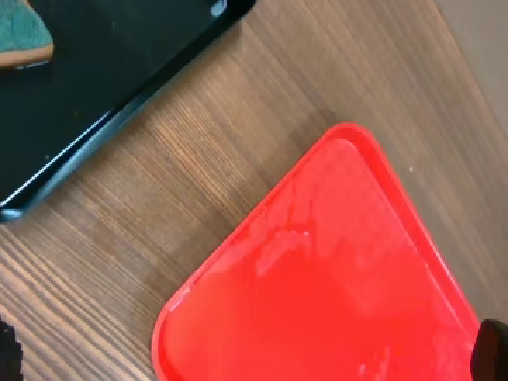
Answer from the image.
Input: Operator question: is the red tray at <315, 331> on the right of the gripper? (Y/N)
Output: Y.
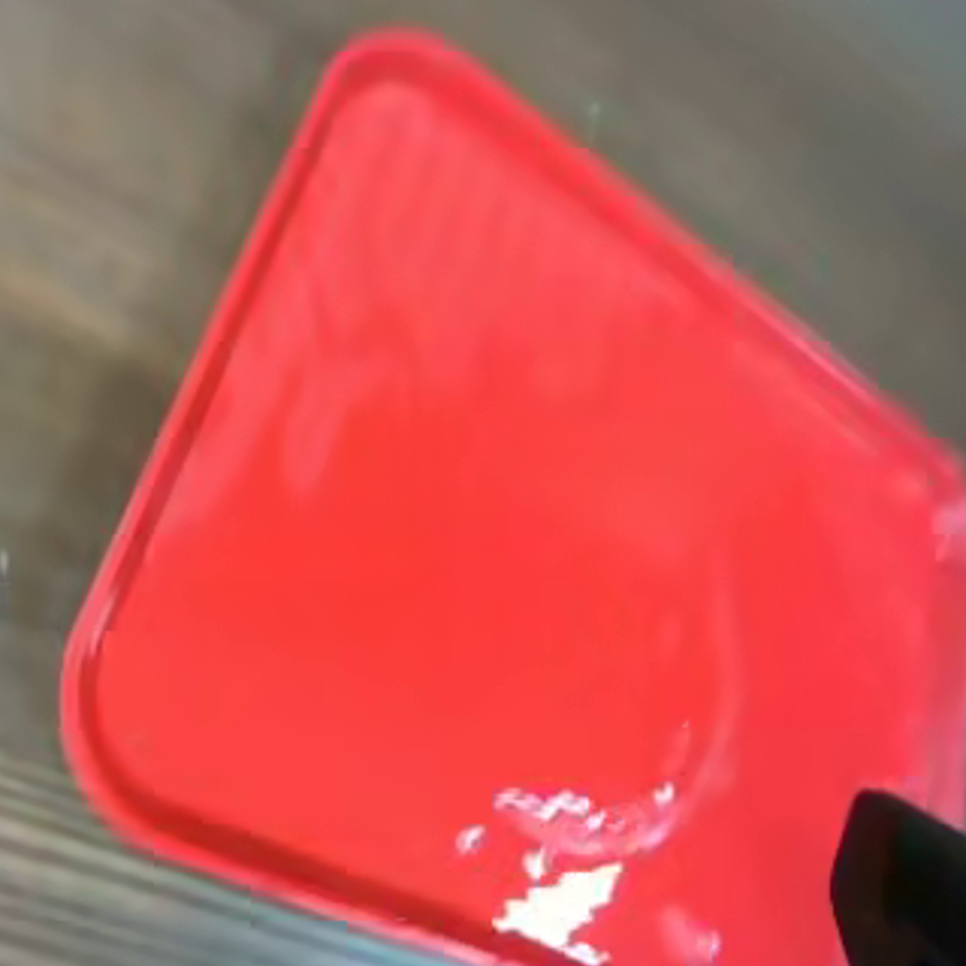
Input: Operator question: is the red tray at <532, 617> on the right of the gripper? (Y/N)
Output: Y.
